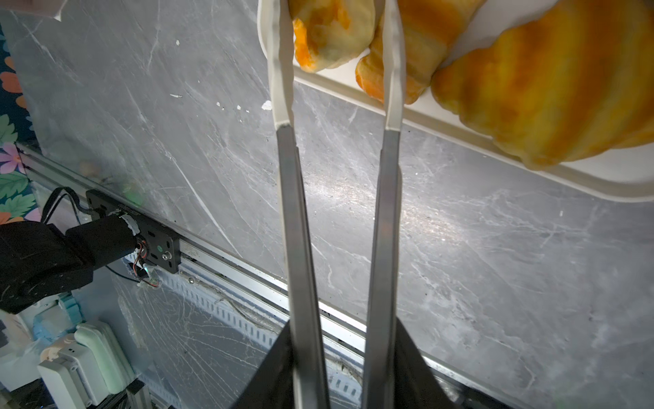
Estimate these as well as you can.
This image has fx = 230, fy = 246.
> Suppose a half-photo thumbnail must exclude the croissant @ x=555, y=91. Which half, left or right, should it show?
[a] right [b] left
[b] left
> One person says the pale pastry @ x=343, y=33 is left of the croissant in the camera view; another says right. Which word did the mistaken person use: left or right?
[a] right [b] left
[a] right
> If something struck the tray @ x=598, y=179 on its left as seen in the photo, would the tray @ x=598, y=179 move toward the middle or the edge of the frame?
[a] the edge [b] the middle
[a] the edge
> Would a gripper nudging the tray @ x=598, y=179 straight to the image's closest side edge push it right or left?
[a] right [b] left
[a] right
